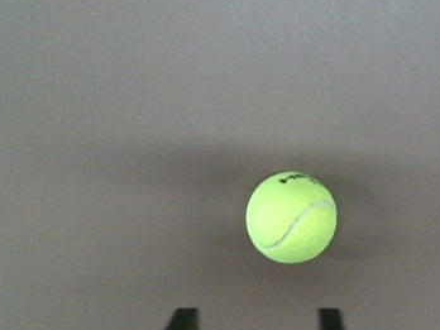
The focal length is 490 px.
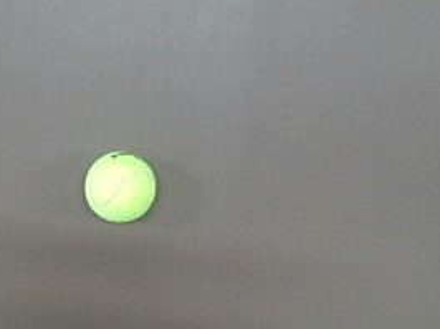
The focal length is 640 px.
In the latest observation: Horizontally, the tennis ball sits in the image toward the left.
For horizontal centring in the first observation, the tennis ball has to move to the left.
